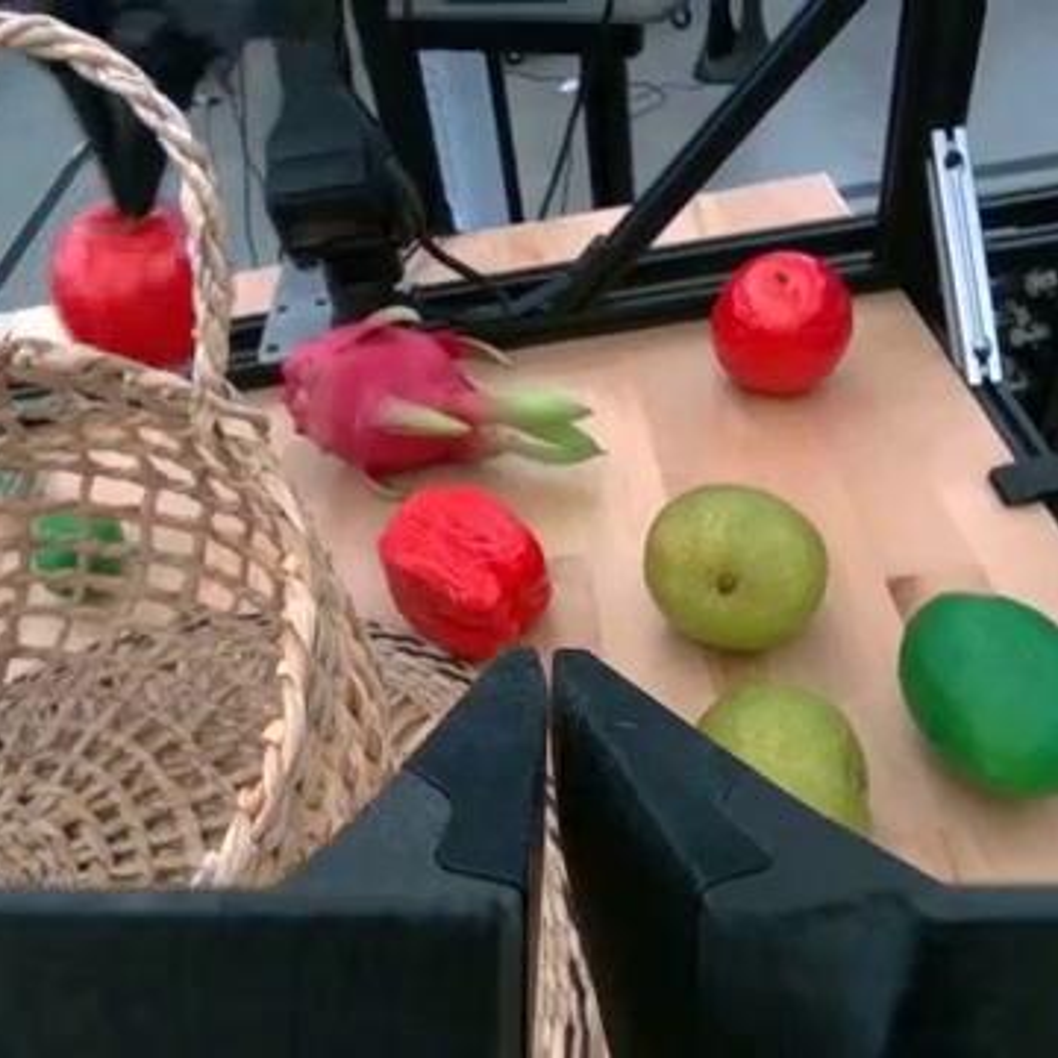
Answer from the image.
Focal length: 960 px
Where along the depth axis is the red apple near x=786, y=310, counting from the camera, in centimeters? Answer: 53.8
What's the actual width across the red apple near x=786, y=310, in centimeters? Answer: 7.7
